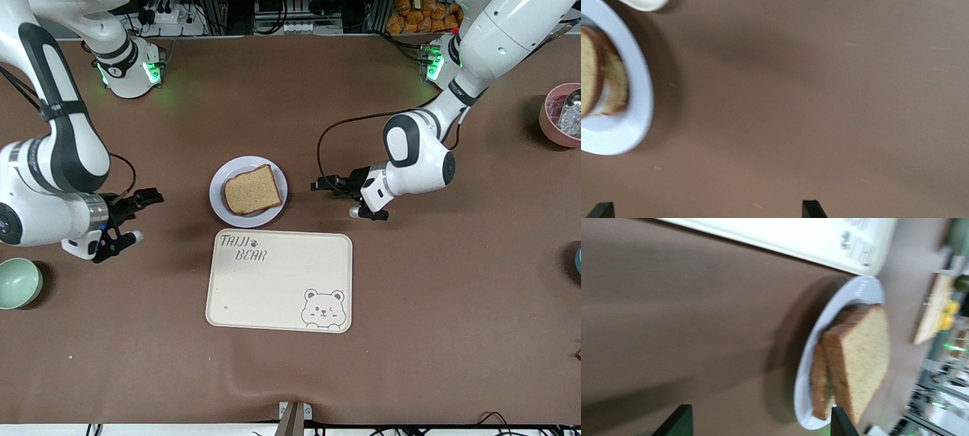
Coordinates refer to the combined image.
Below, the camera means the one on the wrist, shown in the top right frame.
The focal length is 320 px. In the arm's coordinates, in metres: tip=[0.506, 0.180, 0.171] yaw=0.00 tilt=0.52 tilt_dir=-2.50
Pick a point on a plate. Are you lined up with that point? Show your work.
Plate: at (622, 130)
Going straight down, the gripper lands at: (792, 83)
Offset right in the picture ≈ -0.196 m
Offset up in the picture ≈ -0.078 m
Picture right, in the arm's axes = (cos(yaw), sin(yaw)) = (cos(0.00), sin(0.00)) = (1.000, 0.000)
Picture up, in the arm's axes = (-sin(yaw), cos(yaw)) = (0.000, 1.000)
Move = offset right · picture right + offset up · picture up = -0.196 · (1.000, 0.000) + (-0.078) · (0.000, 1.000) = (-0.196, -0.078) m
Goal = tip + move = (0.506, 0.180) + (-0.196, -0.078) = (0.310, 0.102) m
Length of the move = √((-0.196)² + (-0.078)²) = 0.211 m
Lined up (within 0.02 m)? 0.211 ≥ 0.02, so no
